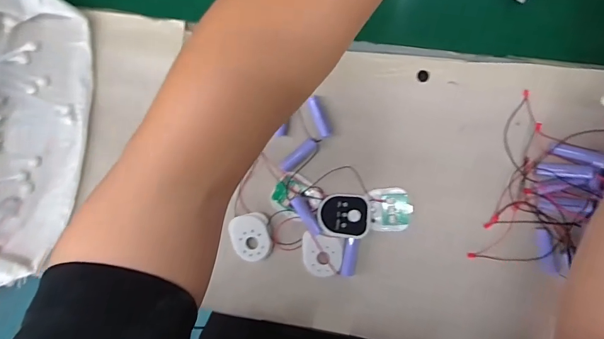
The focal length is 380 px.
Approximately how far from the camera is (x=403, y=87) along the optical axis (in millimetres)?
445

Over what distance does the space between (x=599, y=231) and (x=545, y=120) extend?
0.516ft

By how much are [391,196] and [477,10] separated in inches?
9.49

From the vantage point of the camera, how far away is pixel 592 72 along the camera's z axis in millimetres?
414

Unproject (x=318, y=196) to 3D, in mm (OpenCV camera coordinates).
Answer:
(19, 32, 449)

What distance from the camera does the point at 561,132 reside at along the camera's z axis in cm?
43.2

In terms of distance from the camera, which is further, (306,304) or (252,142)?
(306,304)

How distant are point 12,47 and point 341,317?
0.540m

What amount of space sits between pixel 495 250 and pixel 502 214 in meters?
0.040

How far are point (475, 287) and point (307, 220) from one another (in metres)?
0.204

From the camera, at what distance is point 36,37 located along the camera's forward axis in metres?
0.491

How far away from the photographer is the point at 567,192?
1.380 ft

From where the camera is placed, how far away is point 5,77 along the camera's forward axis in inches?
18.80

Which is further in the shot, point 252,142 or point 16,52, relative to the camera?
point 16,52

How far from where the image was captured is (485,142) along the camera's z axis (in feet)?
1.418

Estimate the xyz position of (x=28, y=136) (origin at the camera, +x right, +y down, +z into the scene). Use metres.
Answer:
(-0.363, -0.043, 0.497)

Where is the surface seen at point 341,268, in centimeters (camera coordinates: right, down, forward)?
(4.5, 11.5, 43.9)

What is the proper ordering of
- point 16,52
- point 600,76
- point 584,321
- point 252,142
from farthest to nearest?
point 16,52, point 600,76, point 584,321, point 252,142

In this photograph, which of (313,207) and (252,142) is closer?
(252,142)

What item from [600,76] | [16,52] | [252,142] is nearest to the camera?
[252,142]

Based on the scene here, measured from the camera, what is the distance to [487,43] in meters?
0.460

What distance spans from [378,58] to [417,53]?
0.143ft

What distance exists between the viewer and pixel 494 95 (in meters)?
0.430
